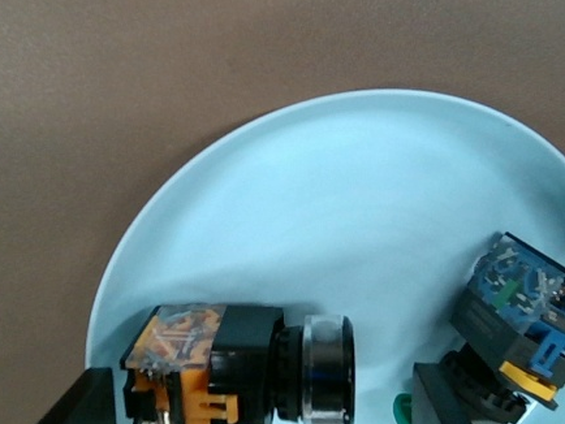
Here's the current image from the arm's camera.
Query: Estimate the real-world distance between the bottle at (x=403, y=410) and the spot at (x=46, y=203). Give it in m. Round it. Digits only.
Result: Can't see any bottle
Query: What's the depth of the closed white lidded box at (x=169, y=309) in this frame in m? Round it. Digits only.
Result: No closed white lidded box in this image
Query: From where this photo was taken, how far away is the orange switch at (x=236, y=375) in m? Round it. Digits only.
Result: 0.15
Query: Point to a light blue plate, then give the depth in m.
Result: (x=359, y=193), 0.18 m
